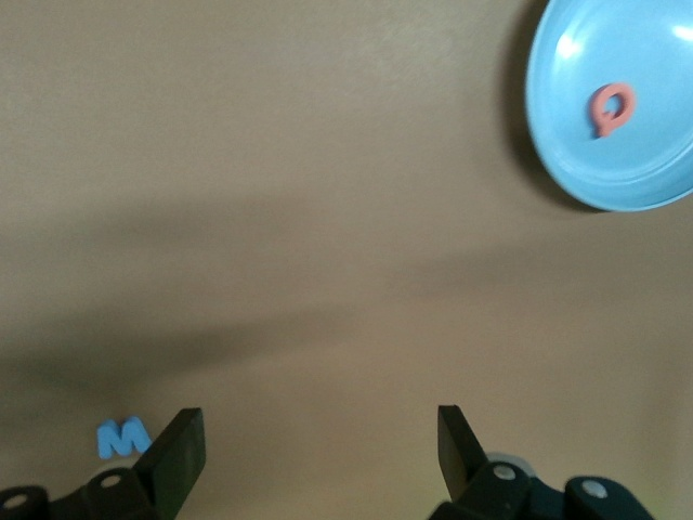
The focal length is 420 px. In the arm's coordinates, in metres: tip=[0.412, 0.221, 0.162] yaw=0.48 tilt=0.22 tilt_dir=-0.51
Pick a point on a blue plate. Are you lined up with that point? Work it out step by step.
Blue plate: at (639, 163)
Where the gripper would land: (305, 275)
Offset right in the image ≈ 0.267 m
Offset up in the image ≈ 0.082 m
Image right, in the arm's axes = (cos(yaw), sin(yaw)) = (cos(0.48), sin(0.48)) = (0.887, 0.462)
Image up, in the arm's axes = (-sin(yaw), cos(yaw)) = (-0.462, 0.887)
Move = offset right · image right + offset up · image up = 0.267 · (0.887, 0.462) + 0.082 · (-0.462, 0.887) = (0.199, 0.196) m
Goal = tip + move = (0.412, 0.221) + (0.199, 0.196) = (0.611, 0.417) m
Length of the move = √(0.199² + 0.196²) = 0.279 m
Lined up (within 0.02 m)? 0.279 ≥ 0.02, so no
